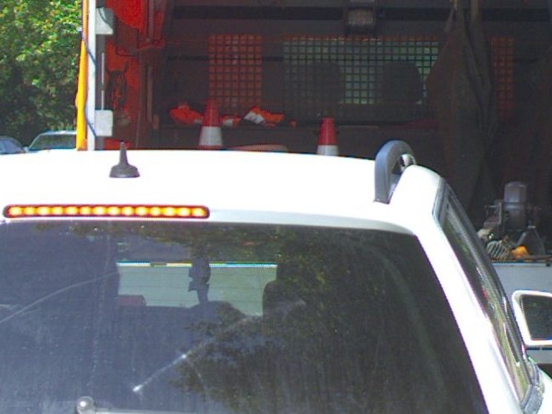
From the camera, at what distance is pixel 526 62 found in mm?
14976

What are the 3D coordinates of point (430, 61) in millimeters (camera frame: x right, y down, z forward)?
(788, -742, 14993)

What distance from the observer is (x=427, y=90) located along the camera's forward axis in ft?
49.3

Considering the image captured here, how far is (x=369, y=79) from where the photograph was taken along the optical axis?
49.4 feet

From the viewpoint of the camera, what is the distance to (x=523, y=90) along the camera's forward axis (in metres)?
14.7

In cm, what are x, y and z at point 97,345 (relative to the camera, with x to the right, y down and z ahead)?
(-40, 30, 650)

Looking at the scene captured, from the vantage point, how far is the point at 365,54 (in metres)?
15.0

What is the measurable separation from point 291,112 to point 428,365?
1070 cm

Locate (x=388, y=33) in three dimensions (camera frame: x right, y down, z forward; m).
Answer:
(0.57, -0.87, 14.79)

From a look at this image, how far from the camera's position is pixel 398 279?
15.2 ft

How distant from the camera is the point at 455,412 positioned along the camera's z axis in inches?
175

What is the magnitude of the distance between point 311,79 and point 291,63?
0.47 feet

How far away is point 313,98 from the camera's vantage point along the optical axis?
1505 cm

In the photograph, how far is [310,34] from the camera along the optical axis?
15.1m
